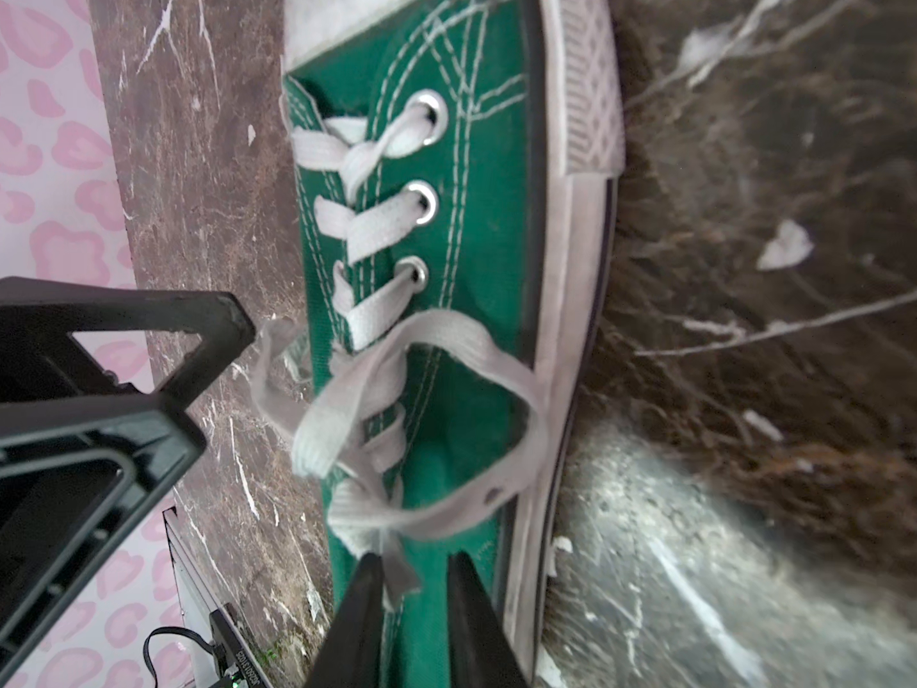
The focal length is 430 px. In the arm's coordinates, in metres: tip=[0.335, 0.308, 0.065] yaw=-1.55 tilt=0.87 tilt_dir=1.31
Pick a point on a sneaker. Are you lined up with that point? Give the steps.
Sneaker: pixel (451, 85)
Spot straight below the gripper: (478, 526)
Offset right in the image ≈ -0.008 m
Offset up in the image ≈ 0.096 m
Image right, in the arm's axes = (cos(yaw), sin(yaw)) = (cos(-1.55), sin(-1.55)) = (0.021, -1.000)
Image up, in the arm's axes = (-sin(yaw), cos(yaw)) = (1.000, 0.021)
Move = offset right × image right + offset up × image up = -0.008 × (0.021, -1.000) + 0.096 × (1.000, 0.021) = (0.096, 0.010) m
Goal = tip + move = (0.335, 0.308) + (0.096, 0.010) = (0.431, 0.318) m
Distance to move = √(0.096² + 0.010²) = 0.097 m
Lined up (within 0.02 m)? 0.097 ≥ 0.02, so no
